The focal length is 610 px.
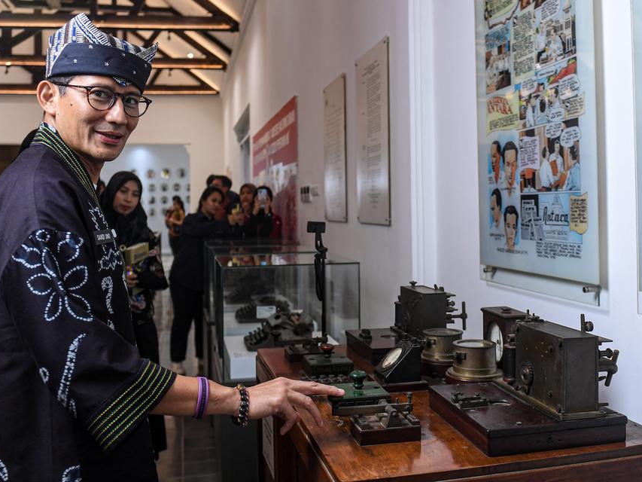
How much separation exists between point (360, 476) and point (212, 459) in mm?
2708

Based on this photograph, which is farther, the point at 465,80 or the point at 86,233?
the point at 465,80

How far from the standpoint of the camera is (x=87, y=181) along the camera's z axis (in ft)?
4.45

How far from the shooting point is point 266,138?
746 centimetres

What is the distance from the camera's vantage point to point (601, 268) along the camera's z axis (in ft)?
5.24

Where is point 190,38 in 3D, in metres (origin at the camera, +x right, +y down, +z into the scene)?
(-2.56, -3.99, 12.00)

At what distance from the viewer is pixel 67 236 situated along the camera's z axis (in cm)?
113

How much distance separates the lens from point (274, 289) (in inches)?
113

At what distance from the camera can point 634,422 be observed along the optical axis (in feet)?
4.76

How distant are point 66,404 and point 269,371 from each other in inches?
35.5

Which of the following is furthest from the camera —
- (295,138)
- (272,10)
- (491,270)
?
(272,10)

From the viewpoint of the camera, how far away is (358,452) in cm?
123

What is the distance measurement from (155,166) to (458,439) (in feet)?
55.8

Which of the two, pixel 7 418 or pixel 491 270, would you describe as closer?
pixel 7 418

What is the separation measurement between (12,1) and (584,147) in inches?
461

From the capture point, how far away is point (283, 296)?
292 centimetres

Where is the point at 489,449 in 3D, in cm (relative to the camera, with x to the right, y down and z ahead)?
(33, 40, 120)

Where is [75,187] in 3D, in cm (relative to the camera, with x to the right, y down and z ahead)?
(-50, -11, 123)

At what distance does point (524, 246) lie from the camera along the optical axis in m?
1.88

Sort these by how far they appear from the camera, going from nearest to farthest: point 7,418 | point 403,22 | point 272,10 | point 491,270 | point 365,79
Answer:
point 7,418
point 491,270
point 403,22
point 365,79
point 272,10

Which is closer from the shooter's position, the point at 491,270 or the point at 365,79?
the point at 491,270

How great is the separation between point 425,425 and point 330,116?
2.98m

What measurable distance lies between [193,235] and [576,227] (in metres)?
3.74
